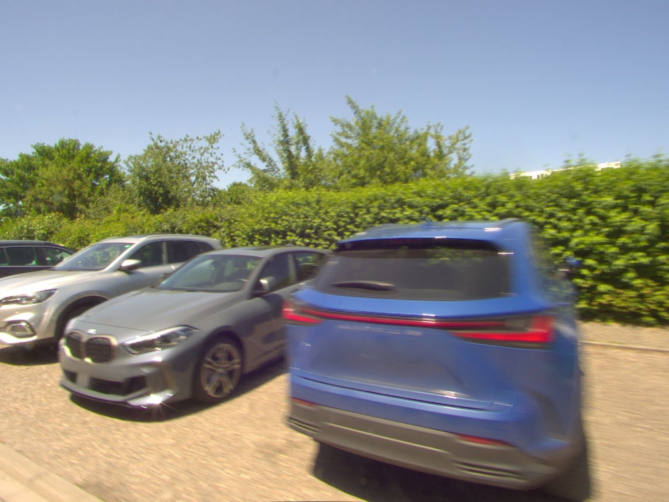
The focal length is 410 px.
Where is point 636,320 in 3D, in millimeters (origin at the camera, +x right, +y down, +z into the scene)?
(4899, 1083, 6942)

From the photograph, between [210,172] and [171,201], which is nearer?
[171,201]

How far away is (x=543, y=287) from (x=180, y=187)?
965 inches

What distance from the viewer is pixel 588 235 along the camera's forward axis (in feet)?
22.4

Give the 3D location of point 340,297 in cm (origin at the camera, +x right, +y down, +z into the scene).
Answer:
(4, 26, 237)

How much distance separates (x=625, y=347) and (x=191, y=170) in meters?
24.2

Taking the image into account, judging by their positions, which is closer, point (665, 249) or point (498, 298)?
point (498, 298)

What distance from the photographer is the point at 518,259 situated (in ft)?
7.76

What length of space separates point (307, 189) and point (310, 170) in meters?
0.59

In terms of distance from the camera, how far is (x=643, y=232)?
6554 millimetres

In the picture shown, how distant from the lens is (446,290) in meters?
2.57

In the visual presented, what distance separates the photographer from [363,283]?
2687 mm

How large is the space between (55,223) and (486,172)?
16835 millimetres

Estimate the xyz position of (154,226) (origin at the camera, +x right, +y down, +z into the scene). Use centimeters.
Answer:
(-546, -70, 1220)

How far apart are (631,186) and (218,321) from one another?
6.43 m

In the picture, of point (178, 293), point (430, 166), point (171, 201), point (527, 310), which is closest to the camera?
point (527, 310)

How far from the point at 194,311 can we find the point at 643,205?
22.0 ft

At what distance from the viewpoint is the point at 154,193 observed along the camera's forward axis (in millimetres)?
20868

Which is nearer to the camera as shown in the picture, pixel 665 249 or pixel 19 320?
pixel 19 320

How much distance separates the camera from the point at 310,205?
944cm

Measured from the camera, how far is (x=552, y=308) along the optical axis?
2.11m

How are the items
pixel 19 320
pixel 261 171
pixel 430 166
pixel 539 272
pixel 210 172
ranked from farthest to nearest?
pixel 210 172
pixel 430 166
pixel 261 171
pixel 19 320
pixel 539 272

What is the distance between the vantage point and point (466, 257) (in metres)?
2.31
